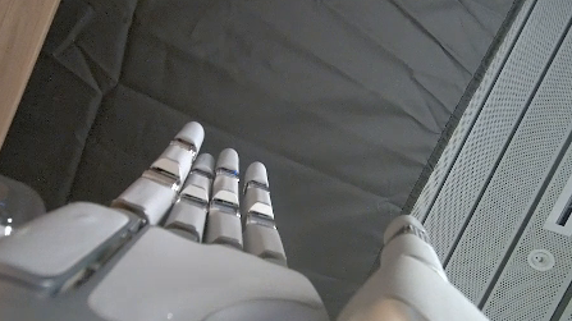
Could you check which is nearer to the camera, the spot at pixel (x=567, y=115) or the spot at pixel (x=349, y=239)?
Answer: The spot at pixel (x=349, y=239)
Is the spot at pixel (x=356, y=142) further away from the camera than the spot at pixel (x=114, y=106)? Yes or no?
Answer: Yes
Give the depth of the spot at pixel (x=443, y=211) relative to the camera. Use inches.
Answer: 43.5 inches
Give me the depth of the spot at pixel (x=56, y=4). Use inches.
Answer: 18.1 inches
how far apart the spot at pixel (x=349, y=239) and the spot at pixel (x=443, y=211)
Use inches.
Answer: 18.5 inches
